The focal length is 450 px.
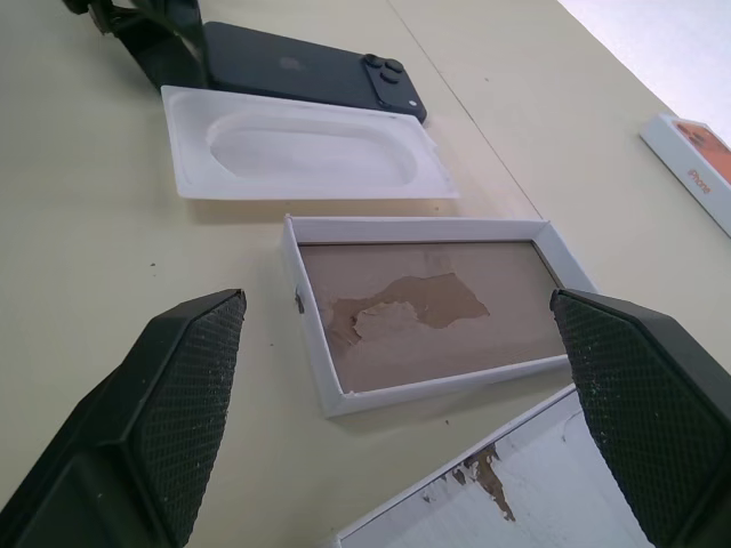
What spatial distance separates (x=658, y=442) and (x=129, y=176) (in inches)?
9.55

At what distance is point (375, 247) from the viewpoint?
25.4 centimetres

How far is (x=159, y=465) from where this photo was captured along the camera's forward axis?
0.060 metres

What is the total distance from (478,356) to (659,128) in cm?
39.9

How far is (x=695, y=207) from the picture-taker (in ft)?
1.433

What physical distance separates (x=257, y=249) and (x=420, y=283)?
0.090m

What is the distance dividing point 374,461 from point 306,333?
0.063 meters

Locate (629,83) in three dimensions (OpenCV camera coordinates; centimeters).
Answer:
(35.7, -25.1, 58.8)

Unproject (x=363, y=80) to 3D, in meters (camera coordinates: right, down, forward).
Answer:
(0.003, -0.148, 0.343)

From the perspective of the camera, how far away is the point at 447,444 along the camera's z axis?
0.659 ft

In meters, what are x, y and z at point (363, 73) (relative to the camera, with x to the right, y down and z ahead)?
(0.003, -0.156, 0.350)

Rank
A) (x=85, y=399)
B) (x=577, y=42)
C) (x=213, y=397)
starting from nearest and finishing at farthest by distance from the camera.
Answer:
1. (x=85, y=399)
2. (x=213, y=397)
3. (x=577, y=42)

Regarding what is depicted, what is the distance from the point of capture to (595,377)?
8.4cm

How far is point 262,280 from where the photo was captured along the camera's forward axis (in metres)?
0.221

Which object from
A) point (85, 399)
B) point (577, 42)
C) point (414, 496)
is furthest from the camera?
point (577, 42)

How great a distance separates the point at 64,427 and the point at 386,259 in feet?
0.671

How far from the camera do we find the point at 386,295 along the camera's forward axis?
0.237 meters

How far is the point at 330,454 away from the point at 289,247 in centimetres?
9.8

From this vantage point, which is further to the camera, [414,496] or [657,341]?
[414,496]

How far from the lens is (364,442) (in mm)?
190

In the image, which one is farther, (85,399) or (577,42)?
(577,42)

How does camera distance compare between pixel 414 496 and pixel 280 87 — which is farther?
pixel 280 87

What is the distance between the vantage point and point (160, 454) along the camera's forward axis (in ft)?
0.199
